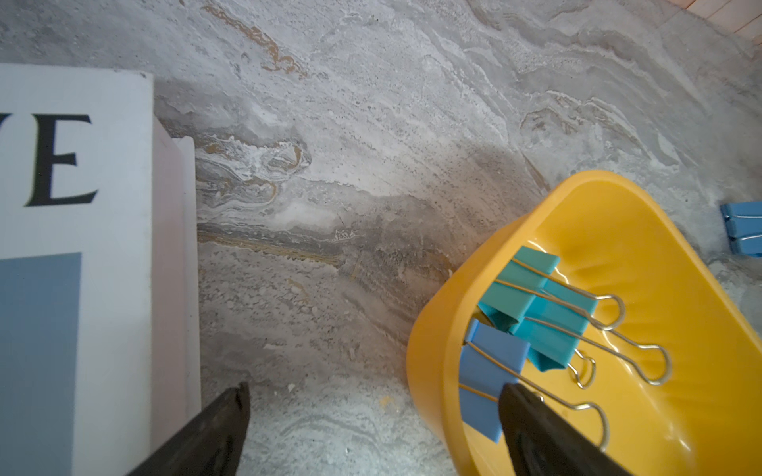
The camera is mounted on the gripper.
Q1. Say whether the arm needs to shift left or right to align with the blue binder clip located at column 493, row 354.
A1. It's right for the blue binder clip located at column 493, row 354.

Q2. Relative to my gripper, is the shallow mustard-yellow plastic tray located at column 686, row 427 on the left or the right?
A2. For the shallow mustard-yellow plastic tray located at column 686, row 427, it's right.

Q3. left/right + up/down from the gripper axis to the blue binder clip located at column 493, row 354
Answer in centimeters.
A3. To center the blue binder clip located at column 493, row 354 on the tool axis, the gripper moves 6.2 centimeters right and 2.7 centimeters down.

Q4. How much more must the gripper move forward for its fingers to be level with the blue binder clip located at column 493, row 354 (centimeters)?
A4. The blue binder clip located at column 493, row 354: 3.9 centimeters.

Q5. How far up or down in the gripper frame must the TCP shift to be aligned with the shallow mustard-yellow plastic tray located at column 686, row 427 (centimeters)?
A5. The gripper's vertical error to the shallow mustard-yellow plastic tray located at column 686, row 427, expressed in its own frame, is 9.7 centimeters down.

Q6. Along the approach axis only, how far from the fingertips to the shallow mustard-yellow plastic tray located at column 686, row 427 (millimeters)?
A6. 43 millimeters.

